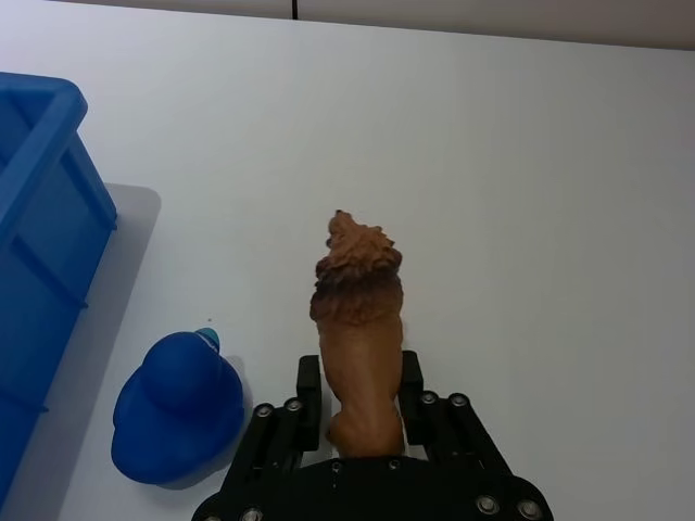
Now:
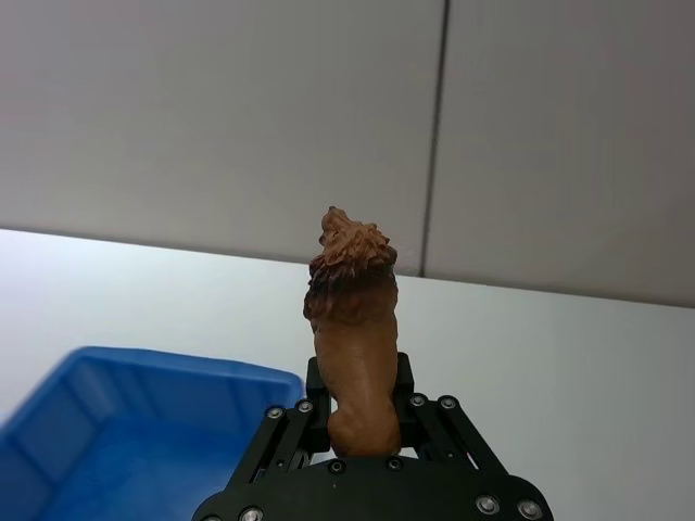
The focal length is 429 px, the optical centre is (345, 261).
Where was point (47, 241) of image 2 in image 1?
out of view
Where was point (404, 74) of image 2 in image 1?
out of view
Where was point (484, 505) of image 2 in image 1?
on the gripper
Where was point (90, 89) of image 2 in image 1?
out of view
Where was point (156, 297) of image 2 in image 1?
out of view
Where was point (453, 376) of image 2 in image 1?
[331, 121]
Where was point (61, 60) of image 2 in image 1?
out of view
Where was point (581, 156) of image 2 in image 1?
out of view
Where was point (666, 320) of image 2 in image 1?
[578, 56]
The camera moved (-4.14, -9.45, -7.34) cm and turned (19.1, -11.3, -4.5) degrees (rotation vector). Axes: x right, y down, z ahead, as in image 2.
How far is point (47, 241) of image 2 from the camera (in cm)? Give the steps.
In image 1: out of view, so can't triangulate
Depth by eye: about 55.8 cm
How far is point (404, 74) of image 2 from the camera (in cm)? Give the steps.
In image 1: out of view, so can't triangulate
Depth by eye: about 37.8 cm
